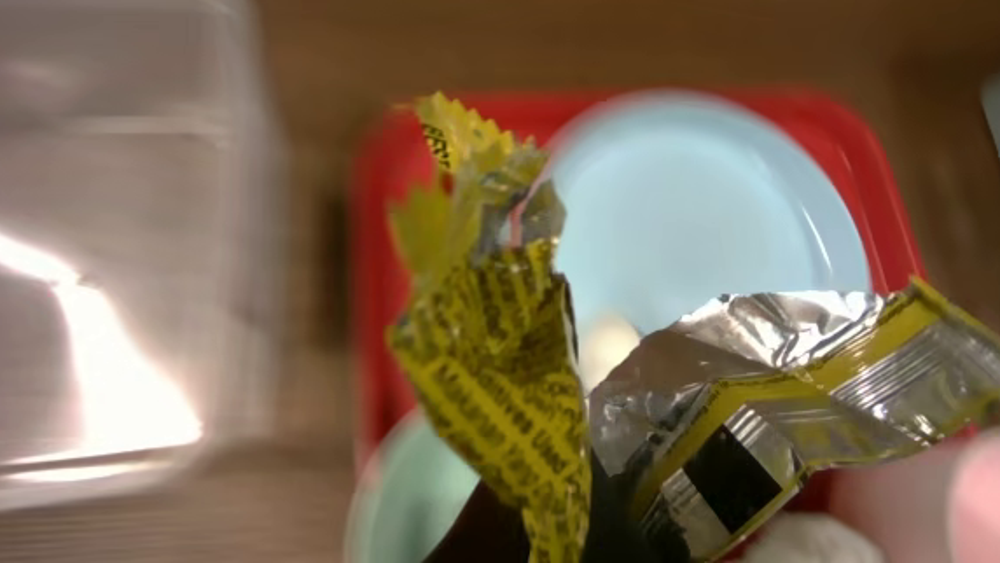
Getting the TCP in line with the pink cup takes 16 cm right and 10 cm down.
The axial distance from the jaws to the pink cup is 7 cm.
